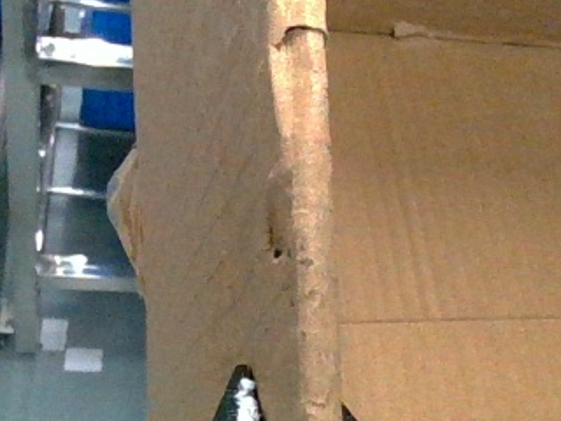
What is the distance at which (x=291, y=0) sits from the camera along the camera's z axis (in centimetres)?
8.7

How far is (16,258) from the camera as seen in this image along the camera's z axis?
103.1 centimetres

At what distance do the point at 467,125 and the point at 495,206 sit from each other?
42 mm

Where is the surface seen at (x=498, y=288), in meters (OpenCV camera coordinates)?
(0.092, 0.033, 0.308)

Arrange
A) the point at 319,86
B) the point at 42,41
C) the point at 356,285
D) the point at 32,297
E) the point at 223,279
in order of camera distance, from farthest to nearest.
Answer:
the point at 32,297 > the point at 42,41 > the point at 356,285 > the point at 223,279 > the point at 319,86

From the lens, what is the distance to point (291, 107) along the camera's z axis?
0.267 feet

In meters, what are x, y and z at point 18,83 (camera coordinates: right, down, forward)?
(-0.302, -0.148, 0.800)

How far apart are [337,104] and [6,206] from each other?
31.95 inches

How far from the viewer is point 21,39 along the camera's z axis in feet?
2.495

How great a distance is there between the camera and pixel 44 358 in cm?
126.4

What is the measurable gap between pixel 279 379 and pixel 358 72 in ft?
0.902

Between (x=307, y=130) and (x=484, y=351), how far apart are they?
0.235 meters

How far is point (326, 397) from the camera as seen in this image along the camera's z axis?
0.241ft

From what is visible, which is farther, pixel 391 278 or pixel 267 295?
pixel 391 278

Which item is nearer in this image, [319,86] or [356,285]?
[319,86]

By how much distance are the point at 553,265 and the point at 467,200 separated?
4.6 centimetres

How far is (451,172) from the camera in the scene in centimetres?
33.1

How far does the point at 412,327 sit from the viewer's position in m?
0.285

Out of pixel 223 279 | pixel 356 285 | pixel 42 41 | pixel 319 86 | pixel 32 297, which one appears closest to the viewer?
pixel 319 86

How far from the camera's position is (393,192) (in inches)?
12.44

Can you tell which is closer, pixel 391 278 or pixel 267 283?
pixel 267 283

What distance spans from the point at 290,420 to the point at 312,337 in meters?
0.010

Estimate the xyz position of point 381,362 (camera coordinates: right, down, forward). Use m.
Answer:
(0.038, 0.058, 0.273)
